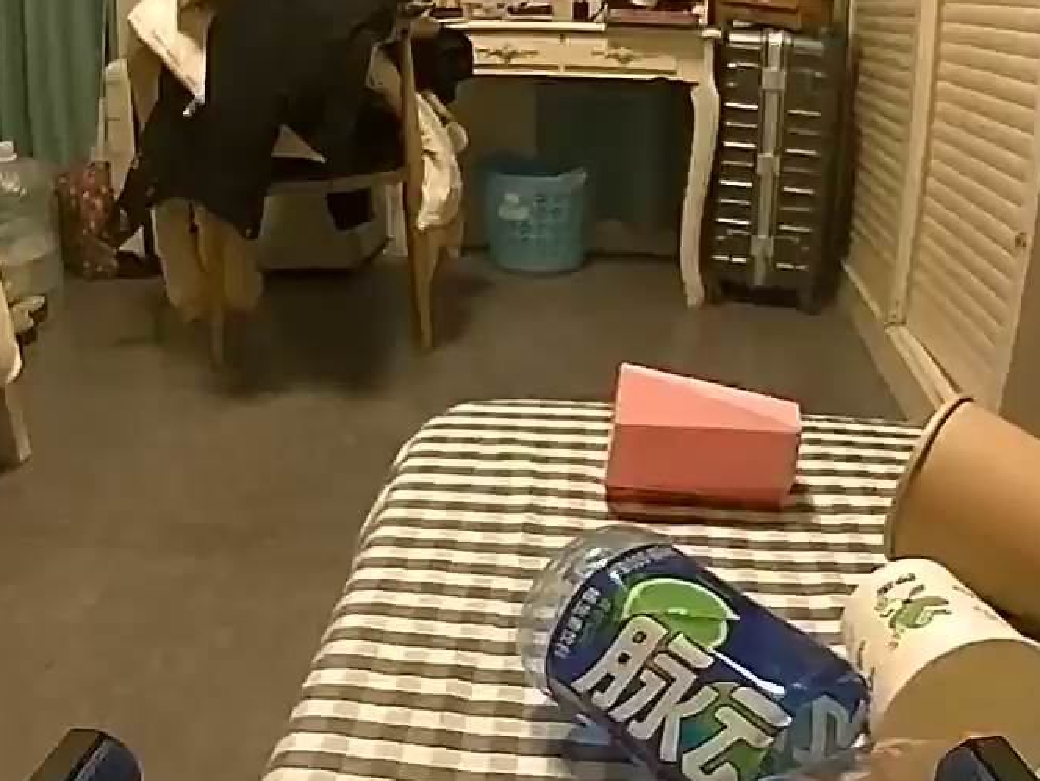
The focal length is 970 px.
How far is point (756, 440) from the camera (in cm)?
46.7
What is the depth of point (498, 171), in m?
2.509
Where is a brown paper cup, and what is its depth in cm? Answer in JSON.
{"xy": [992, 501], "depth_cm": 37.1}
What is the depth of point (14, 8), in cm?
267.6
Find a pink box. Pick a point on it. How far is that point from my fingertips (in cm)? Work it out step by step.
Where the fingertips would meet: at (533, 717), depth ≈ 13.1 cm
Pink box: at (688, 437), depth ≈ 46.4 cm
Ahead = object depth - fingertip depth = 46.4 - 13.1 = 33.3 cm
Right of the fingertips ≈ 7.5 cm
Down from the fingertips ≈ -4.9 cm
Total distance = sqrt(ahead^2 + right^2 + down^2) = sqrt(33.3^2 + 7.5^2 + (-4.9)^2) = 34.5 cm
